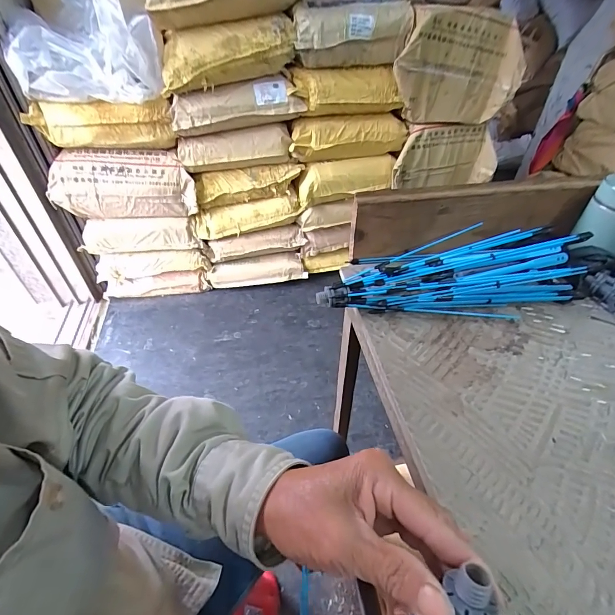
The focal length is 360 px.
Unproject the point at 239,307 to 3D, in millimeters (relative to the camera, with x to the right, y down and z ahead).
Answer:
(-284, 1, 1494)

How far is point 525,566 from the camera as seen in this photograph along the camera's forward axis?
24.8 centimetres

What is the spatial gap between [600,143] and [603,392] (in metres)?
1.887

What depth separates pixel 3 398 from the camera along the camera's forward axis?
19.6 cm

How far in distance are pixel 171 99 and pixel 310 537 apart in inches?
48.82

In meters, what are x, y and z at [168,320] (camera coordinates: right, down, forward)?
(-0.550, 0.052, 1.419)

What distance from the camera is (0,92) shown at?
0.994 m

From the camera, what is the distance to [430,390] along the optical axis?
1.144ft

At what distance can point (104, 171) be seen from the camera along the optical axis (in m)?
1.171

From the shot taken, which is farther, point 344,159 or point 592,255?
point 344,159

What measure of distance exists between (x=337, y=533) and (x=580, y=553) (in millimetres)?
200

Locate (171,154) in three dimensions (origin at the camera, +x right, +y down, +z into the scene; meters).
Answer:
(-0.459, -0.515, 1.209)

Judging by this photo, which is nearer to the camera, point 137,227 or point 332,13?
point 332,13

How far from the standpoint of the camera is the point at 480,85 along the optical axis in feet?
3.877

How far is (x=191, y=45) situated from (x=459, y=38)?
0.791 meters

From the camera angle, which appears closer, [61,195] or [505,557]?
[505,557]

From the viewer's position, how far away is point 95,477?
0.873 feet

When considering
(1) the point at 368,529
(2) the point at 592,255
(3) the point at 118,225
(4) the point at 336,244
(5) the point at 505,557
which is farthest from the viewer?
(4) the point at 336,244

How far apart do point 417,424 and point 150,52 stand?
1.251m

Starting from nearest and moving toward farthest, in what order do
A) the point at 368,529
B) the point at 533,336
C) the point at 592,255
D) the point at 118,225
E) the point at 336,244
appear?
the point at 368,529 < the point at 533,336 < the point at 592,255 < the point at 118,225 < the point at 336,244

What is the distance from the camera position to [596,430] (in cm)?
32.1

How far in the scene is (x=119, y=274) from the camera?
1.387 meters

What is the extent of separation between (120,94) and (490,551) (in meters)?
1.312
